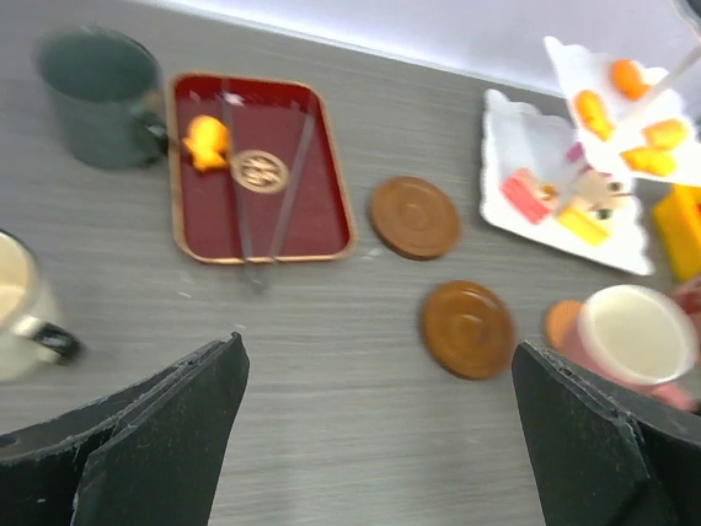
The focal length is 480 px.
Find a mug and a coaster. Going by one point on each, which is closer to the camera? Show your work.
Mug: at (101, 79), depth ≈ 43.6 cm
Coaster: at (467, 328), depth ≈ 50.3 cm
Comparison: 43.6 < 50.3
Closer to the camera: mug
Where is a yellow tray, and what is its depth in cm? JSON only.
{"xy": [683, 230], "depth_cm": 65.8}
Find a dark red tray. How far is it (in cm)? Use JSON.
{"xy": [268, 122], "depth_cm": 54.0}
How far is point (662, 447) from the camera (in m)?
0.07
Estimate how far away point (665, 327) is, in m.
0.37
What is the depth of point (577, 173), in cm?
65.5
